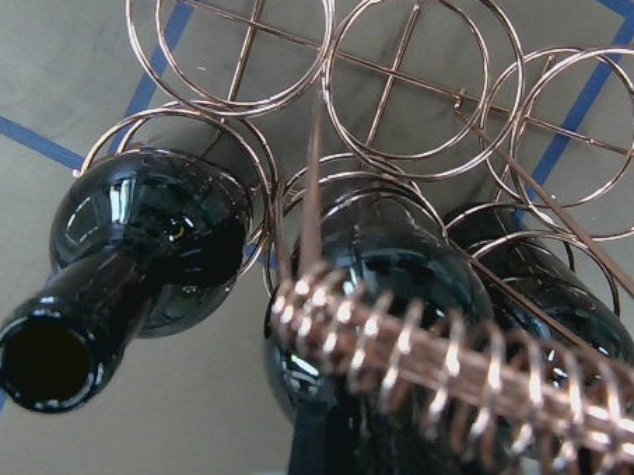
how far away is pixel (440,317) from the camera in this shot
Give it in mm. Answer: 179
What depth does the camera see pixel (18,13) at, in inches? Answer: 14.8
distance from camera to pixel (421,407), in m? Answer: 0.102
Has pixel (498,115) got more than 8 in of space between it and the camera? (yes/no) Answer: yes
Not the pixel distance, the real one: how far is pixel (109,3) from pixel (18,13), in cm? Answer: 5.3
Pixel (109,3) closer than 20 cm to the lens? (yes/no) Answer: no
